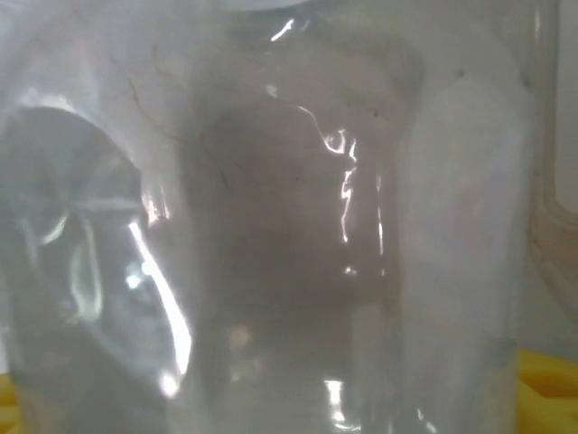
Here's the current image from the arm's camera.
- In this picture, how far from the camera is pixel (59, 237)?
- about 9.0 cm
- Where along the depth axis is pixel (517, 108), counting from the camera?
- about 7.9 cm
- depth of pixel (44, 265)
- about 9.1 cm
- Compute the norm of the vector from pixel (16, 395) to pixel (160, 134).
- about 6.1 cm
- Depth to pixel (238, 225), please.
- about 8.5 cm
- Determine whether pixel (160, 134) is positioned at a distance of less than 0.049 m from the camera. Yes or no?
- no
